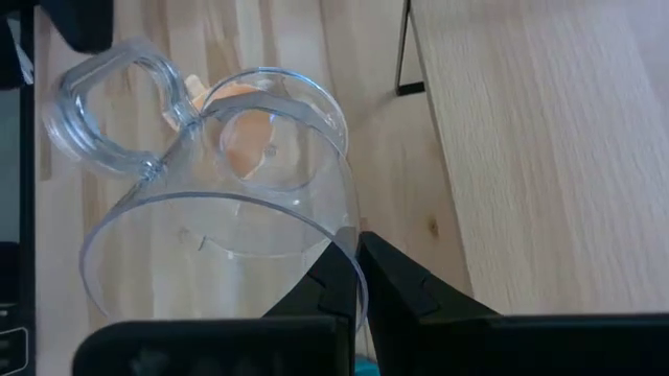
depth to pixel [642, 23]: 19 cm
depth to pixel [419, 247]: 33 cm
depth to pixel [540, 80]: 19 cm
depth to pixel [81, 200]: 39 cm
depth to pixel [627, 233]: 18 cm
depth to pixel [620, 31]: 19 cm
